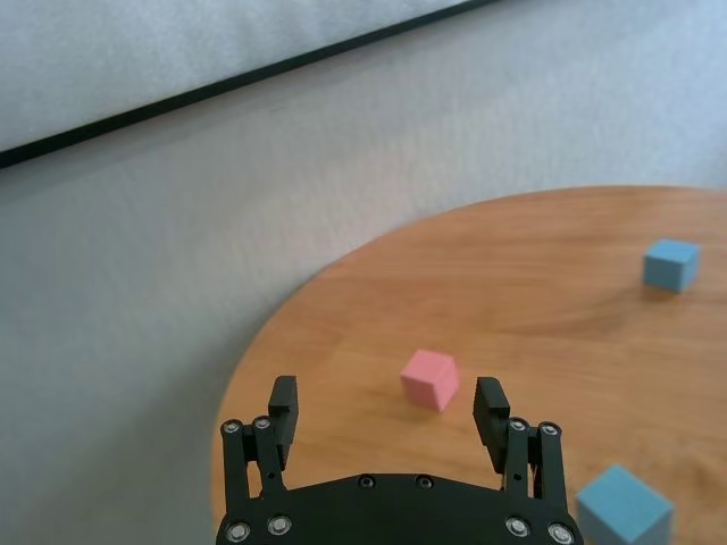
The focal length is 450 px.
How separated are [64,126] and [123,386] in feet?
0.907

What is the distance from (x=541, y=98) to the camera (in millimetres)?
722

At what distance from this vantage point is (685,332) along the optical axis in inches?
13.09

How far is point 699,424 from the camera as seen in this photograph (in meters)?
0.269

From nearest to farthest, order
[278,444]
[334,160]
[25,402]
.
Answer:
[278,444]
[25,402]
[334,160]

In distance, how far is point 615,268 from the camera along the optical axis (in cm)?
42.0

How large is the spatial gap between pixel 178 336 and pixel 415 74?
44.5 cm

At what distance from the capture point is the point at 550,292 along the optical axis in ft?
1.367

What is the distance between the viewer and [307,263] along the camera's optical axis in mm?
578

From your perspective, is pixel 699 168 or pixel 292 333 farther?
pixel 699 168

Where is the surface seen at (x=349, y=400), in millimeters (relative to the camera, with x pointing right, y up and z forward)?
(-7, -102, 369)

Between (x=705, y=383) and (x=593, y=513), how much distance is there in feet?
0.477

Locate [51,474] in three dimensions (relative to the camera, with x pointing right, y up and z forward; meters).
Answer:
(-0.331, -0.213, 0.477)

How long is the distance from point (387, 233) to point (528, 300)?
0.835ft

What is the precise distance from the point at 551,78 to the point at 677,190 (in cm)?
31.2

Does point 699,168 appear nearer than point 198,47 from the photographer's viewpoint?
No

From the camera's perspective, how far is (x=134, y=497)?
533 millimetres

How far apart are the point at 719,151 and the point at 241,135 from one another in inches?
48.08

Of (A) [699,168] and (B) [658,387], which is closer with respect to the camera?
(B) [658,387]

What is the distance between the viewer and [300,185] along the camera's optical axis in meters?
0.544

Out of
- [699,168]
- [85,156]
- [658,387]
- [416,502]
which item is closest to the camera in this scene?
[416,502]

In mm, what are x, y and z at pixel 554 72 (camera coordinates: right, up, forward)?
(321, 335, 722)

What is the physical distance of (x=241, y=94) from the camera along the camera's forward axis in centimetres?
47.7
